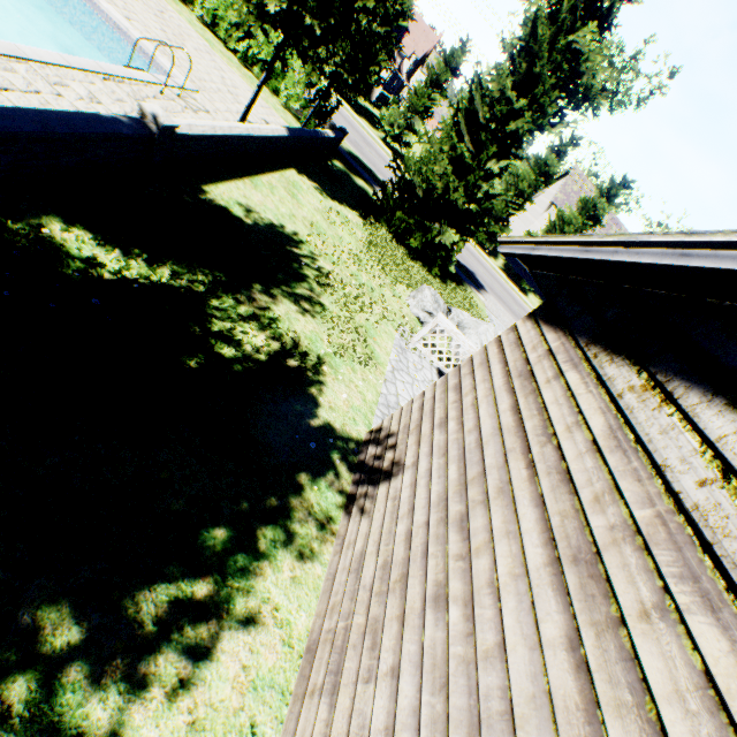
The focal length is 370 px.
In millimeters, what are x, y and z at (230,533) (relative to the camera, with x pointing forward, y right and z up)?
(3857, -1441, -1730)

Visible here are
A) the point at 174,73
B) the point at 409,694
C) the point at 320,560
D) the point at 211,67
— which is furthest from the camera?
the point at 211,67

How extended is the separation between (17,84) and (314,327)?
5798 mm

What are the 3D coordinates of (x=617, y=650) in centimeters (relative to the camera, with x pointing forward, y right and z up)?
(180, 122, -138)

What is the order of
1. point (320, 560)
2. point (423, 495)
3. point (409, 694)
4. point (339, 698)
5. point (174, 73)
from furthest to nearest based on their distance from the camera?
point (174, 73), point (320, 560), point (423, 495), point (339, 698), point (409, 694)

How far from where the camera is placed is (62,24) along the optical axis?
982cm

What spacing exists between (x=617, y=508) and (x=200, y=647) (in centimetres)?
343

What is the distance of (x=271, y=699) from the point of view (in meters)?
3.25

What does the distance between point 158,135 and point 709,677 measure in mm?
8367

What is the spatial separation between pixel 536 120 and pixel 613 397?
12856 mm

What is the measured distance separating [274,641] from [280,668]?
0.22 metres

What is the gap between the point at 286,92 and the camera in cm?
1537

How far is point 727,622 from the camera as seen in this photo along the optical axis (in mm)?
1583

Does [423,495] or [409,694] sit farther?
[423,495]

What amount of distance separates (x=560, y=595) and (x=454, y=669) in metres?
0.85

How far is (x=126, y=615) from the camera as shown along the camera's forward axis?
2934mm

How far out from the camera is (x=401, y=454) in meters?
4.85

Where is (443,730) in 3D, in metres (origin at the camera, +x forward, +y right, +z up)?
(2.17, 0.44, -2.13)

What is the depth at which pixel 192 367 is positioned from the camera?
15.4ft

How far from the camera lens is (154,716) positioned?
2715 millimetres

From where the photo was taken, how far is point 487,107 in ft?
41.1

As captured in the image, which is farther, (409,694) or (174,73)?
(174,73)

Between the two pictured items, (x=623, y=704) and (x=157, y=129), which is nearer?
(x=623, y=704)
